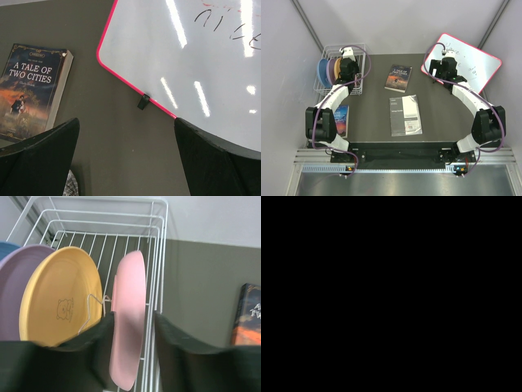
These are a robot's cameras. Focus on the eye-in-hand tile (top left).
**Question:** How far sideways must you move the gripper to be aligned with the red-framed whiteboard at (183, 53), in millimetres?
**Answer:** 87mm to the right

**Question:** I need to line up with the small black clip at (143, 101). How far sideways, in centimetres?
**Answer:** 2.7cm to the right

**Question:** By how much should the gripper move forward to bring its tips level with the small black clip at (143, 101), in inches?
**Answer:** 4.1in

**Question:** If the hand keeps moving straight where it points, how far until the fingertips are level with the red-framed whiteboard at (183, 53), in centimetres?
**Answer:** 13.2cm

